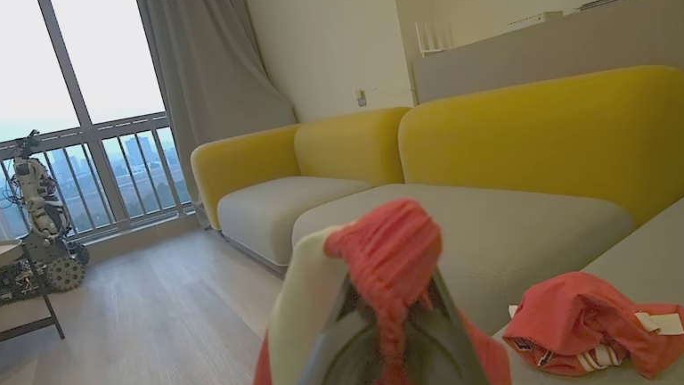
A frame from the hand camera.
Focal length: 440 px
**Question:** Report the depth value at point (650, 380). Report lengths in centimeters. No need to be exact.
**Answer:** Approximately 43 cm.

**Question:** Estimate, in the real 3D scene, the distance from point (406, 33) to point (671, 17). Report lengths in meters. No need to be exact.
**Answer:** Approximately 1.33 m.

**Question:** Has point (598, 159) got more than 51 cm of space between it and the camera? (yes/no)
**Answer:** Yes.

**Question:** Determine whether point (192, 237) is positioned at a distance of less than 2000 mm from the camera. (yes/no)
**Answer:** No.

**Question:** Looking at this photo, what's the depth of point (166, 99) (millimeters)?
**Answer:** Approximately 3520 mm.

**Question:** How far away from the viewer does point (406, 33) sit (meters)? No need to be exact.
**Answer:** Approximately 2.27 m.

